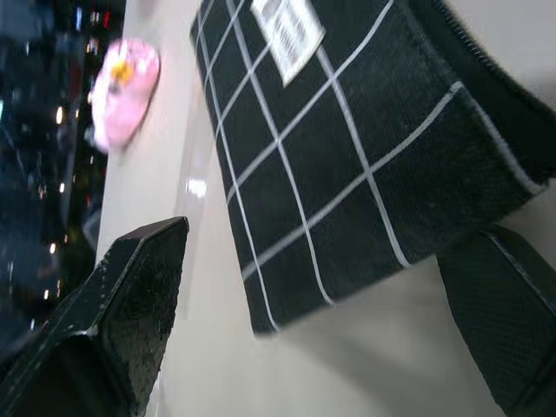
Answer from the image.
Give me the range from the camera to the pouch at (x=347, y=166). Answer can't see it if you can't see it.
Roughly 4.1 inches.
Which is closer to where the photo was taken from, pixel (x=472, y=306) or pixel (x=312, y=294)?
Pixel (x=472, y=306).
